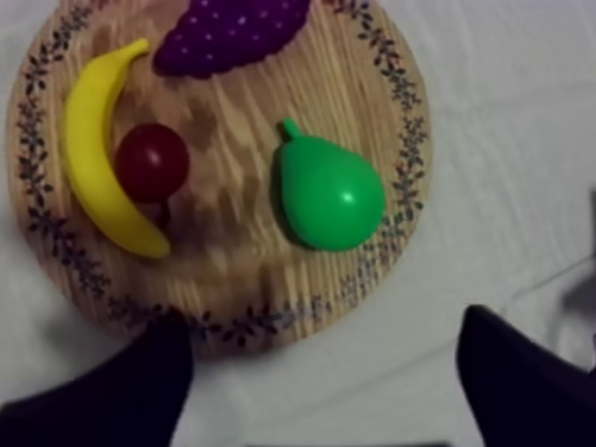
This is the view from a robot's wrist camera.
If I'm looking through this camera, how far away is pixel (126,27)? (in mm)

About 318 mm.

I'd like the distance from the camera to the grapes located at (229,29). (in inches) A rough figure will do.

About 12 in.

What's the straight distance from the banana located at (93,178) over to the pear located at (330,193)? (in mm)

About 155 mm.

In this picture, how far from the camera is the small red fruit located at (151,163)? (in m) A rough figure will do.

About 0.28 m.

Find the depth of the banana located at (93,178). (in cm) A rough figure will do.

About 28 cm.

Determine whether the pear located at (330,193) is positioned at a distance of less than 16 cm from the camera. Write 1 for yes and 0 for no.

0

